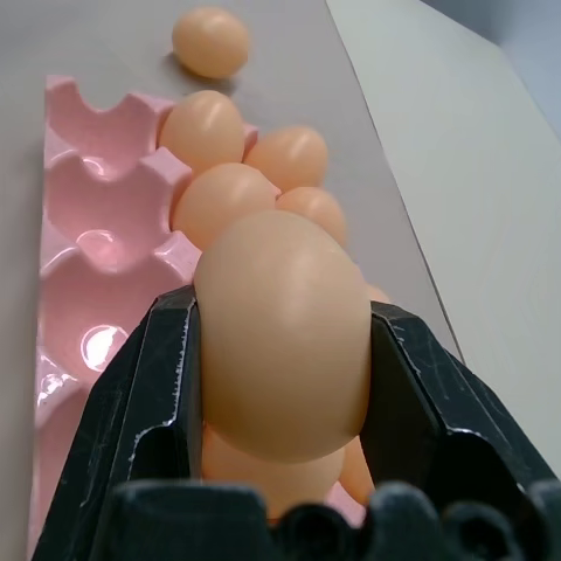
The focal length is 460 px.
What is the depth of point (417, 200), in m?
0.348
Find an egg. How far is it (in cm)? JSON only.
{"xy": [279, 291], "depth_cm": 8.1}
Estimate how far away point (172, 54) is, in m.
0.293
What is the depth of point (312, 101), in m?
0.351
